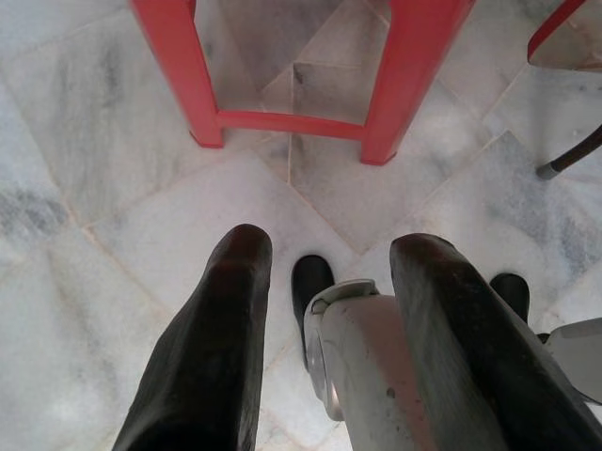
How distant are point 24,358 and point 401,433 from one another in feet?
2.36

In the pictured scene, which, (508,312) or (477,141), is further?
(477,141)

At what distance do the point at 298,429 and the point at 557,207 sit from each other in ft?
1.89

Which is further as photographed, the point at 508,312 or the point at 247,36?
the point at 247,36

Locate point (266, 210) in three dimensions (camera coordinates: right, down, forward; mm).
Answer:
(-57, -24, 640)

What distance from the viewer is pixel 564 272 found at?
64.2 centimetres

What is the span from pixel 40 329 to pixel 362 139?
60.0cm

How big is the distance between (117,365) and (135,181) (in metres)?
0.30

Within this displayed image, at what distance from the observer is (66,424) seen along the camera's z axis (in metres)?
0.62

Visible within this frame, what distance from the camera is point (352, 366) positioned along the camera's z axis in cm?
17.8

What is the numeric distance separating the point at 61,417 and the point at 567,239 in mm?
896

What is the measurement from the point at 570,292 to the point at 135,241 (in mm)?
737

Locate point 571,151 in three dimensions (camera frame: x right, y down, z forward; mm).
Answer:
(421, -115, 586)

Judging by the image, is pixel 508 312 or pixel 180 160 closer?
pixel 508 312

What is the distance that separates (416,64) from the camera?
0.34m

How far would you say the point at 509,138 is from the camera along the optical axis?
0.65 metres

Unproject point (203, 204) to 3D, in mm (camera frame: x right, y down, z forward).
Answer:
(-161, -35, 638)

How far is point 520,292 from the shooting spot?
2.038ft

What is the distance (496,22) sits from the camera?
66.0 centimetres

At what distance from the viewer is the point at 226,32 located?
656mm

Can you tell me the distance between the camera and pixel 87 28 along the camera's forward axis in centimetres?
65.7
